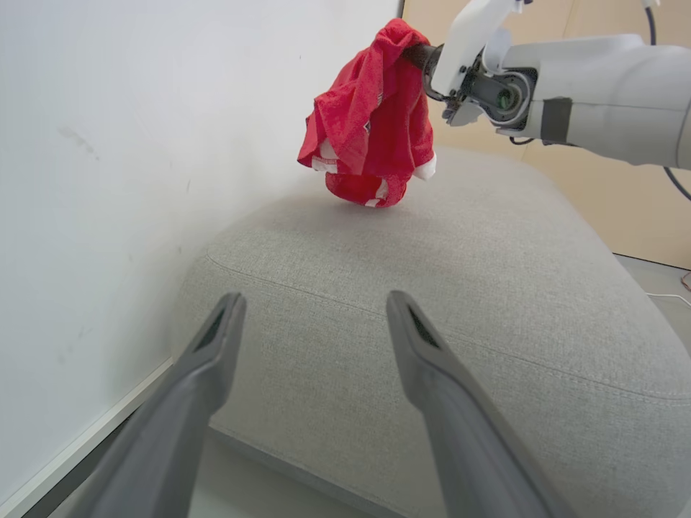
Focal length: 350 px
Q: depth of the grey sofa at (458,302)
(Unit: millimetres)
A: About 346 mm
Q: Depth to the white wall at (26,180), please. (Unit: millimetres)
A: About 300 mm
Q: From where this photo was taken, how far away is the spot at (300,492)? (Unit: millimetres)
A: About 481 mm
